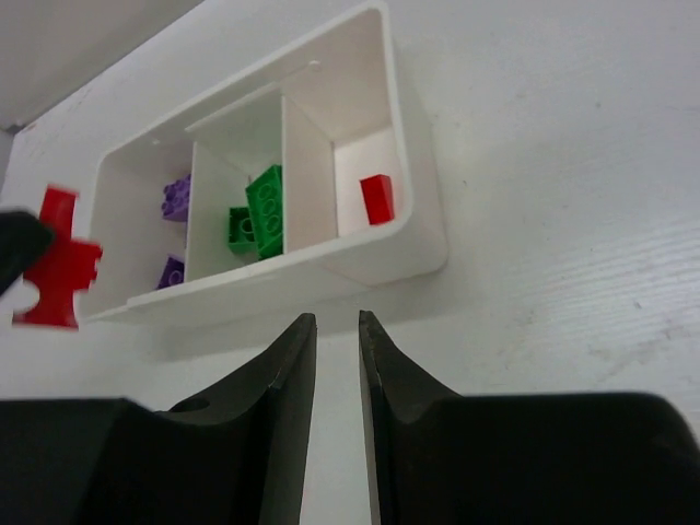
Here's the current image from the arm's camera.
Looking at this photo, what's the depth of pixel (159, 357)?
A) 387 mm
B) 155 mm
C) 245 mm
A) 387 mm
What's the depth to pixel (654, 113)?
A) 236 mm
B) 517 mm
A) 236 mm
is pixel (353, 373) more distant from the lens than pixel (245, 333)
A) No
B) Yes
A) No
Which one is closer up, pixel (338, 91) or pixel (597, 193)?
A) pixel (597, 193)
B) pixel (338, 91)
A) pixel (597, 193)
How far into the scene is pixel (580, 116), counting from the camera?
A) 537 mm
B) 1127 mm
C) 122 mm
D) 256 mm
D) 256 mm
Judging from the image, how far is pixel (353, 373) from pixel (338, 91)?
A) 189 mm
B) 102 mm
A) 189 mm
